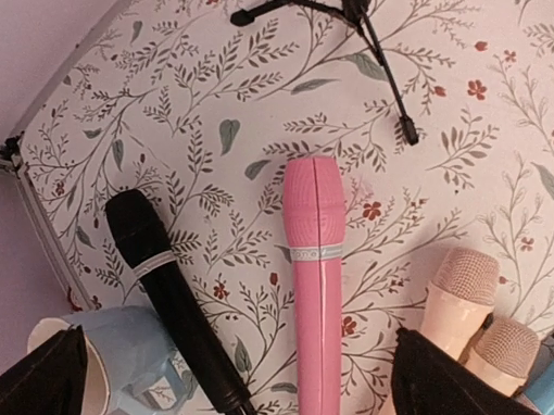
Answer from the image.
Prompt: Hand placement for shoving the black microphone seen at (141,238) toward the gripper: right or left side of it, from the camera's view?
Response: left

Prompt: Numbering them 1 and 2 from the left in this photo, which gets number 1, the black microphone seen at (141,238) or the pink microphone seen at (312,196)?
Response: the black microphone

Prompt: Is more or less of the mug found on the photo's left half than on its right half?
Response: more

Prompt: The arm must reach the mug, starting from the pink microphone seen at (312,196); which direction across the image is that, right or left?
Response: left

